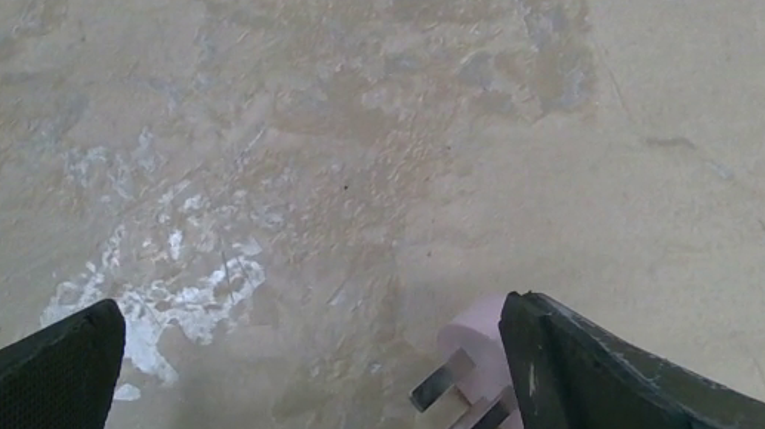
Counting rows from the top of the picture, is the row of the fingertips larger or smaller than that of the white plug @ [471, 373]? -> smaller
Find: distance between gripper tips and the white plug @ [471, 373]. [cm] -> 6 centimetres
